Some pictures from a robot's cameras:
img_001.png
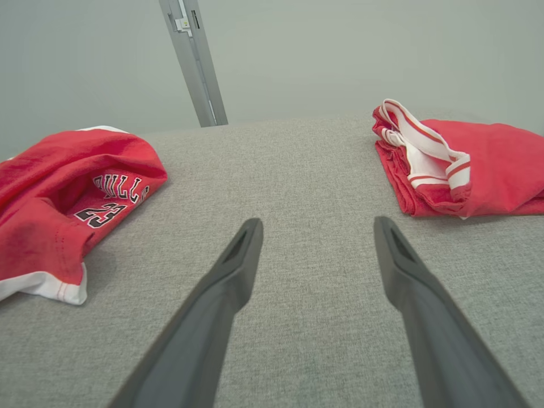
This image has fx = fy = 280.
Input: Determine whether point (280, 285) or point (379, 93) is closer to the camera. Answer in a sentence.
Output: From the camera's viewpoint, the closer of point (280, 285) and point (379, 93) is point (280, 285).
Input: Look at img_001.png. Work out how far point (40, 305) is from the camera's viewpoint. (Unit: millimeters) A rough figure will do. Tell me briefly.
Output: Point (40, 305) has a depth from the camera of 210 mm.
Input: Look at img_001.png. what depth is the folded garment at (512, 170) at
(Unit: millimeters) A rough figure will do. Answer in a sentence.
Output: The image puts the folded garment at (512, 170) at a depth of 215 mm.
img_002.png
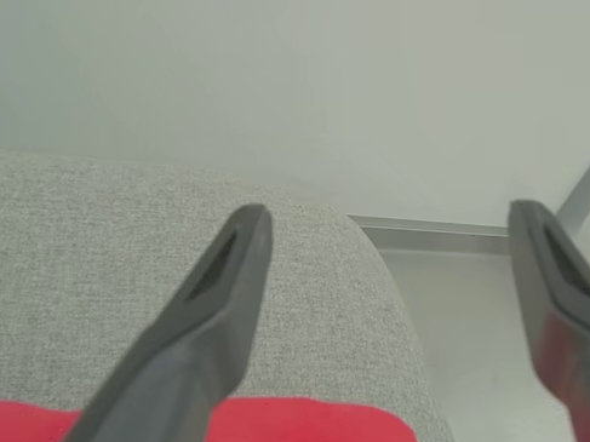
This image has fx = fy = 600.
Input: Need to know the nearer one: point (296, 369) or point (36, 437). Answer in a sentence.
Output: Comparing how far point (296, 369) and point (36, 437) are from the camera, the nearer is point (36, 437).
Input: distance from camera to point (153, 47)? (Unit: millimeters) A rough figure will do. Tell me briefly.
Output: The depth of point (153, 47) is 589 mm.
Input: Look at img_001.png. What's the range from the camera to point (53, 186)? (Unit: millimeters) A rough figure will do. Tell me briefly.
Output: The camera is separated from point (53, 186) by 241 mm.
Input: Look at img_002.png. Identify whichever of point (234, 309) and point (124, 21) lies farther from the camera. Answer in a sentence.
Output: Comparing point (124, 21) and point (234, 309), the more distant object is point (124, 21).
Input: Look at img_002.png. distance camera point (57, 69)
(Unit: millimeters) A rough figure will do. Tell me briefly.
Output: The camera sees point (57, 69) at a depth of 597 mm.
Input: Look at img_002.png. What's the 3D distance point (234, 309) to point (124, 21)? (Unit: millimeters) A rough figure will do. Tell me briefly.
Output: Straight-line distance, point (234, 309) to point (124, 21): 541 mm.
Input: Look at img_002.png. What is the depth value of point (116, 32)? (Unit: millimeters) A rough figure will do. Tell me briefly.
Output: From the lens, point (116, 32) is about 573 mm away.
